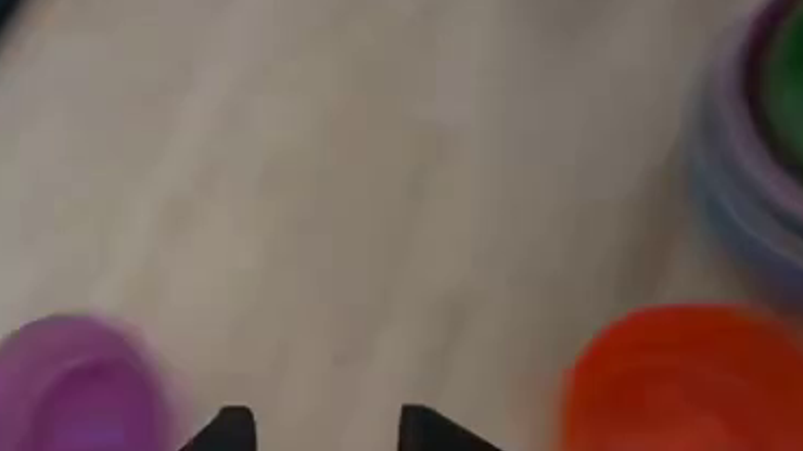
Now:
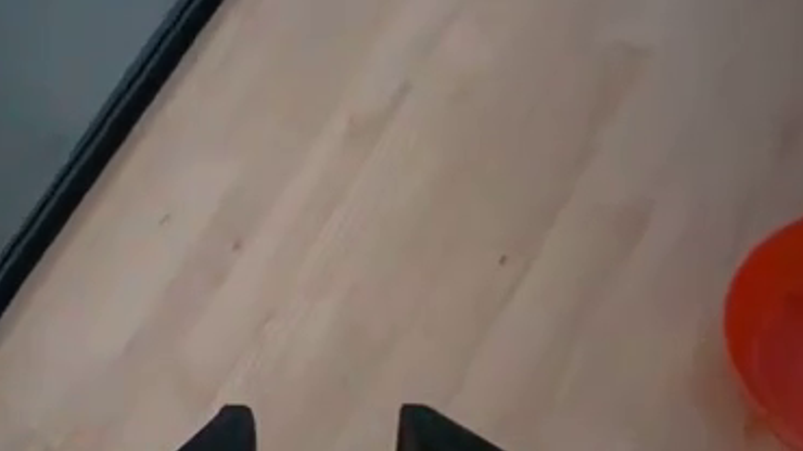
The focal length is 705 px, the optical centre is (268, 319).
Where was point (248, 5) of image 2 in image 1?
[17, 64]
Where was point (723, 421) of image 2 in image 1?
out of view
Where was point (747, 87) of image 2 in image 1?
[542, 169]
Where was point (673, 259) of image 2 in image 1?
[500, 351]
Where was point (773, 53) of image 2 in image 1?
[559, 134]
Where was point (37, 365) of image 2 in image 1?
out of view
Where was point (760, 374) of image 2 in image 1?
out of view
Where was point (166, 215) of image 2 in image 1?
out of view
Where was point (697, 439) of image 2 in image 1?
out of view
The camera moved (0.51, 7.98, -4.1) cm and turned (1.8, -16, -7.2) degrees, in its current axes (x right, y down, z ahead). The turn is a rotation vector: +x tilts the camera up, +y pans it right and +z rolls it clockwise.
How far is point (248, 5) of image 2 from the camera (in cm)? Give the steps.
In image 1: (17, 64)
Lens distortion: small
Corrected for the turn = (17, 64) rotated by (-1.8, 16, 7.2) degrees = (255, 85)
Shift in y = 85 - 5 = 80 px
Pixels from centre = 85 - 319 = -234 px
Depth = (focal length × move down - pixels from centre × move ahead) / shift = (705 × 7.98 - (-234) × (-4.1)) / 80 = (5625.9 - 959.4) / 80 = 4666.5 / 80 = 58.3 cm
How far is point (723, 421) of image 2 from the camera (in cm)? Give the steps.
In image 1: out of view, so can't triangulate
Depth ≈ 32.1 cm
